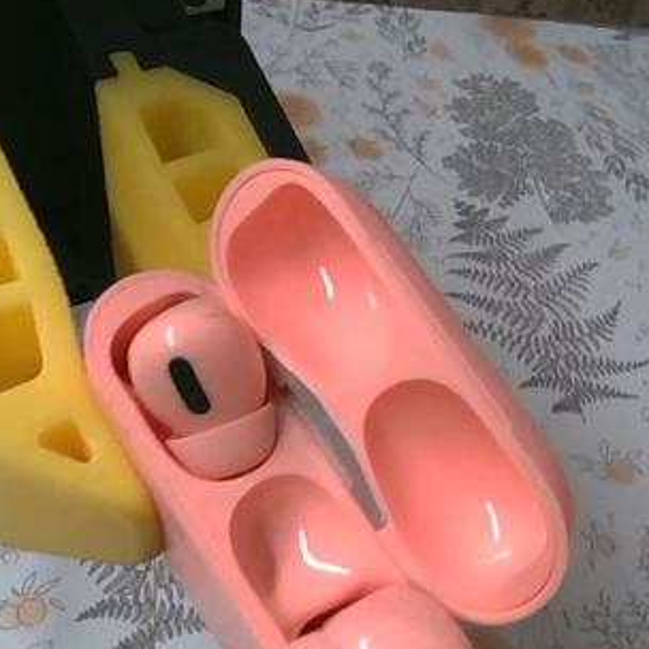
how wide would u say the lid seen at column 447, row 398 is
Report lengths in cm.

2.1 centimetres

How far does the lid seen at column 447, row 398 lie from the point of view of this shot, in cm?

9.2 centimetres

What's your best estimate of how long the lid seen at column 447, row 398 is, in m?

0.059 metres

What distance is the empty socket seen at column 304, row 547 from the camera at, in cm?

10.2 centimetres

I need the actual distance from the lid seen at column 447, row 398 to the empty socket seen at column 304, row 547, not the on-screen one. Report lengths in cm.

2.6 centimetres

